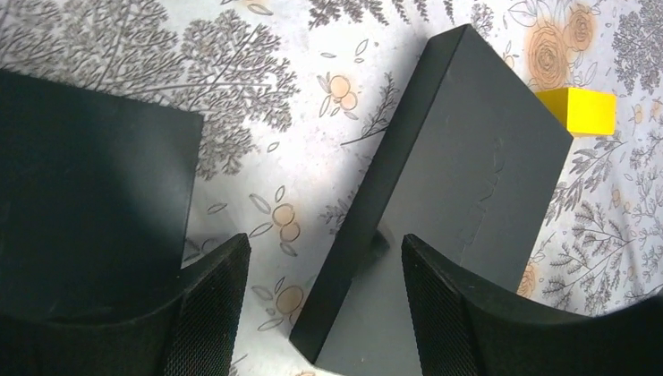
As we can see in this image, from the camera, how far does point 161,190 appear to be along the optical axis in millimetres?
115

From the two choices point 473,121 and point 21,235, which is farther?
point 473,121

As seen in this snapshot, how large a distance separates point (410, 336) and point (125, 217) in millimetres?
122

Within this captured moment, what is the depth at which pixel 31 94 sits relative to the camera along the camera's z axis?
3.86 inches

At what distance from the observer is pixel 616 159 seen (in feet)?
0.934

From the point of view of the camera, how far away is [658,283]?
33.1 cm

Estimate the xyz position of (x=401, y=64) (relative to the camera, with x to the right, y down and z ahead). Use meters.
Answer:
(0.034, -0.059, 0.184)

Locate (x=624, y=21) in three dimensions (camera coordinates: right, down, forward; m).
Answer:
(0.215, -0.121, 0.278)

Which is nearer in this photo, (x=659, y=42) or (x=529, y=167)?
(x=529, y=167)

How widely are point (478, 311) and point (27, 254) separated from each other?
0.111 meters

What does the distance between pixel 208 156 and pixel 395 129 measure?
82 millimetres

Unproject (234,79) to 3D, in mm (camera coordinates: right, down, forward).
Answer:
(-37, -42, 148)

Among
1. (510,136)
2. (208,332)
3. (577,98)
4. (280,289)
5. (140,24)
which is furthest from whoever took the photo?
(577,98)

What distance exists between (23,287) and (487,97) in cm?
18.4

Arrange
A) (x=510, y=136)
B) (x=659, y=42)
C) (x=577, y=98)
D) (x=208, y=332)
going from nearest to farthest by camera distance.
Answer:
(x=208, y=332), (x=510, y=136), (x=577, y=98), (x=659, y=42)

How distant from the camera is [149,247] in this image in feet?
0.375

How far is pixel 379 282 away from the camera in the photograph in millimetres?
155

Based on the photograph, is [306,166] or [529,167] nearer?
[306,166]

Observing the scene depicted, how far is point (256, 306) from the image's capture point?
0.158 meters

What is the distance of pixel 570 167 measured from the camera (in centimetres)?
25.7

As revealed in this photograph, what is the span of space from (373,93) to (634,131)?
246 mm

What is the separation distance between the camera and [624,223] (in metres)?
0.296

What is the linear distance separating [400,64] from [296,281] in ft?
0.367
